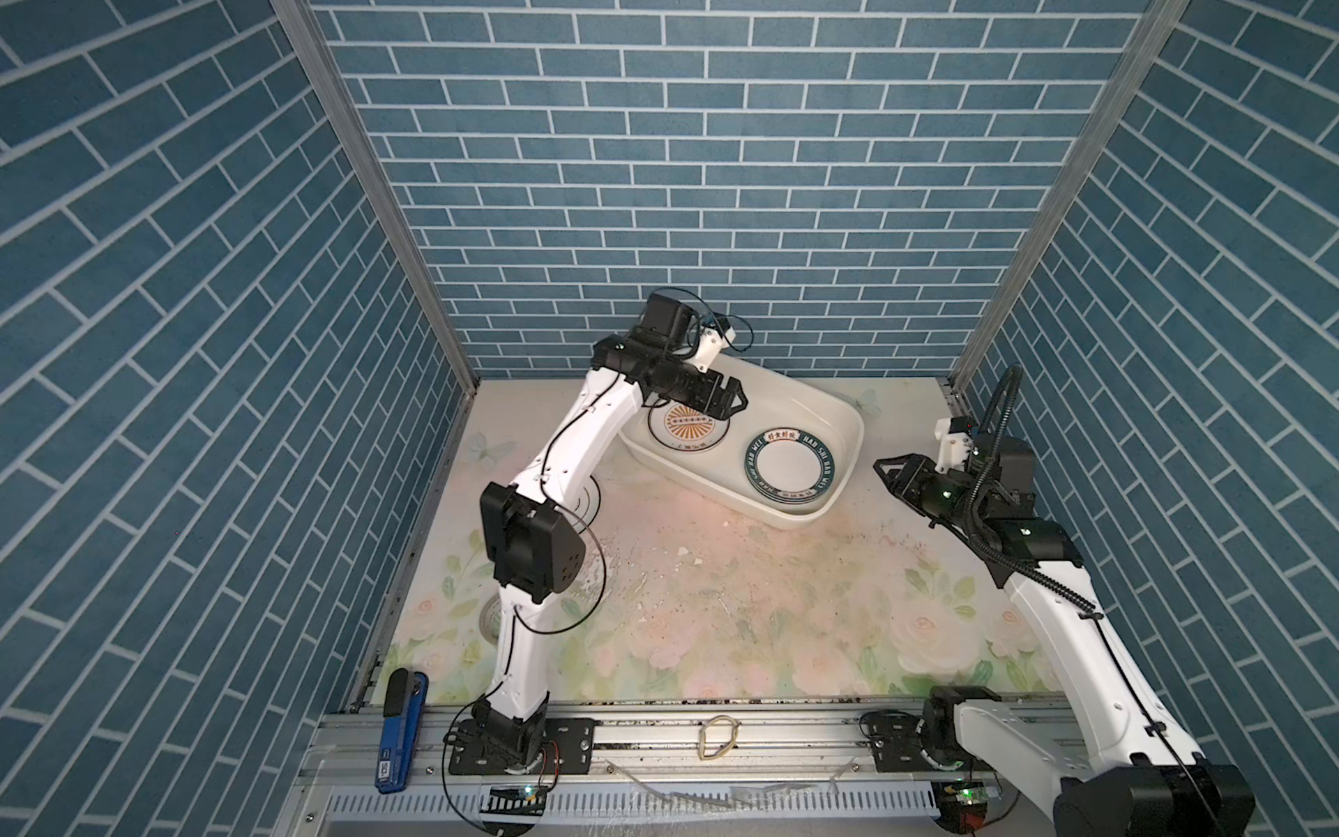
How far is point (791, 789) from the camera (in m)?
0.719
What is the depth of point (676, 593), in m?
0.908
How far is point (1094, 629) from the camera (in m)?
0.466
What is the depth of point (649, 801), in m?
0.714
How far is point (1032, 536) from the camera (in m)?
0.542
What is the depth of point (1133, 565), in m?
0.776
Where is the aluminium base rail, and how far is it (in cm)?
(338, 745), 76.3 cm
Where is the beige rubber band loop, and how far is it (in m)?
(702, 728), 0.780 m
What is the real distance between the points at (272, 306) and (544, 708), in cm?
64.5
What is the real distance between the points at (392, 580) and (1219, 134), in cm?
143.7
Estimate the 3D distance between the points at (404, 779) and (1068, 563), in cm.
88.2
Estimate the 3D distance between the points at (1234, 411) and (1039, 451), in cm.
36.5
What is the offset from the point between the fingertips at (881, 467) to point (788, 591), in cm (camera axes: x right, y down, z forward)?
-12.2, 22.8, 11.7
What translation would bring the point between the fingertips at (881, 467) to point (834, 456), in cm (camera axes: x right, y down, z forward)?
0.6, 0.0, 28.9
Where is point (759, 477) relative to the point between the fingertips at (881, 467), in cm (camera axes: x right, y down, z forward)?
-15.9, 3.9, 23.9
